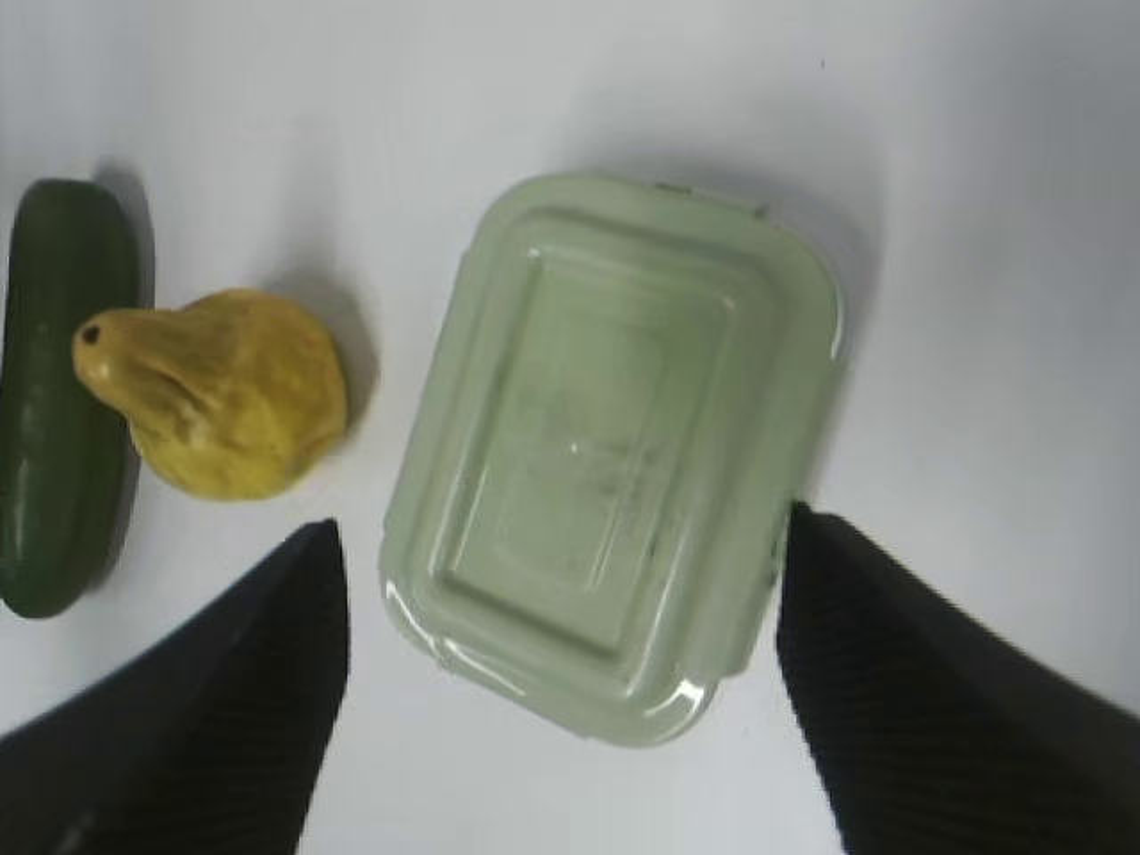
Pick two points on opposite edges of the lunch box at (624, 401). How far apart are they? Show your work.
Physical size ≈ 13.7 cm
Opposite edges: (526, 707), (693, 192)
Size in the image = √((693 - 526)² + (707 - 192)²) = 541 px
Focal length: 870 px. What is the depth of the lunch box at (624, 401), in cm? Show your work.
Distance = focal length · physical size / size in the image = 870 · 13.7 / 541 = 22.0 cm
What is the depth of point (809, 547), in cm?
10.9
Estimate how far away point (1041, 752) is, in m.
0.068
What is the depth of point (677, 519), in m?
0.209
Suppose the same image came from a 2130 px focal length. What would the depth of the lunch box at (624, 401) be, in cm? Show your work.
Distance = focal length · physical size / size in the image = 2130 · 13.7 / 541 = 53.9 cm
